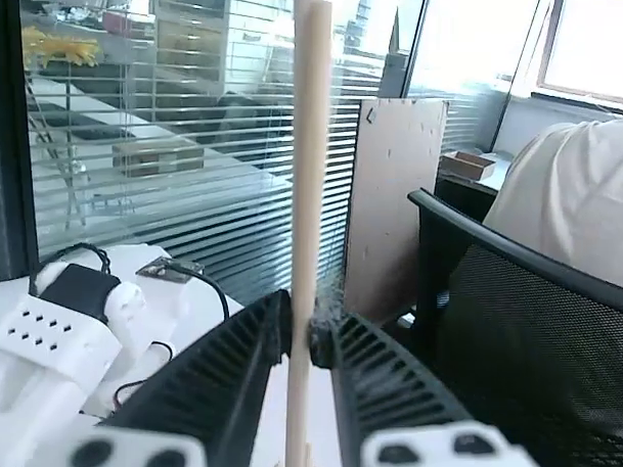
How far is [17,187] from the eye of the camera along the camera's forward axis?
0.583 m

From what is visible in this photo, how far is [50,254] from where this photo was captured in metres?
0.721

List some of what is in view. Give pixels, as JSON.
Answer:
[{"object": "chopstick", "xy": [311, 137]}]

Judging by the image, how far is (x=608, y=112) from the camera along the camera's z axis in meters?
1.958

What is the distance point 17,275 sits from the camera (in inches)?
24.32
